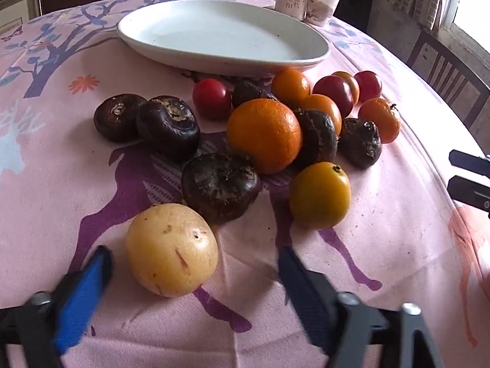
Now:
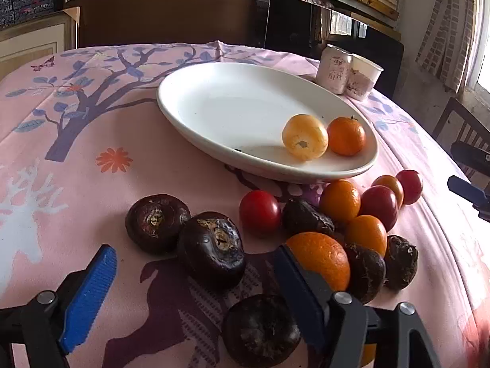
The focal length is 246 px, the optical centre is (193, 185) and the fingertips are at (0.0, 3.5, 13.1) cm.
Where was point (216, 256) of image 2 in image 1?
[169, 123]
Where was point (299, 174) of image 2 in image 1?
[246, 63]
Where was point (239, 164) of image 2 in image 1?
[190, 63]
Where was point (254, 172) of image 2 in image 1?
[205, 70]
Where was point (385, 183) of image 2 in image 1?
[337, 75]
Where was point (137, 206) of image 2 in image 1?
[102, 104]
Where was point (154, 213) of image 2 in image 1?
[117, 106]
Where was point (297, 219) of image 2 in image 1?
[245, 96]
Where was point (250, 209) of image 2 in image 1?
[201, 93]
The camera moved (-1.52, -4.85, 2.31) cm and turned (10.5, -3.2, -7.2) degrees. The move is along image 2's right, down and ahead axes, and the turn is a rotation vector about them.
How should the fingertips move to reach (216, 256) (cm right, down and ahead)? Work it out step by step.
Match in image 1: (169, 123)
Lens distortion: small
Without the rotation = (169, 123) rotated by (-10.5, 3.2, 7.2) degrees = (188, 168)
Shift in y = 168 - 256 = -88 px
Pixels from centre = 168 - 185 = -17 px
Depth = (focal length * move down - pixels from centre * move ahead) / shift = (246 * (-4.85) - (-17) * 2.31) / (-88) = (-1193.1 - (-39.27)) / (-88) = -1153.83 / (-88) = 13.1 cm
Right of the camera = (x - centre x) * depth / focal length = (216 - 193) * 13.1 / 246 = 1.2 cm
Down from the camera = (y - centre y) * depth / focal length = (256 - 185) * 13.1 / 246 = 3.8 cm
Offset = (right, down, depth) - fingertips = (1.2, 3.8, 13.1) - (0.0, 3.5, 13.1) = (1.2, 0.3, 0.0) cm
Between the fingers? yes
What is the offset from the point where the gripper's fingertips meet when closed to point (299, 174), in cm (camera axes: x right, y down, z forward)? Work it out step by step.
Match in image 1: (246, 63)
Lens distortion: too large to triangulate
Estimated depth ~ 16.1 cm
Right of the camera ~ 7.4 cm
Down from the camera ~ -0.8 cm
Offset = (right, down, depth) - fingertips = (7.4, -0.8, 16.1) - (0.0, 3.5, 13.1) = (7.4, -4.3, 3.0) cm
Between the fingers? no
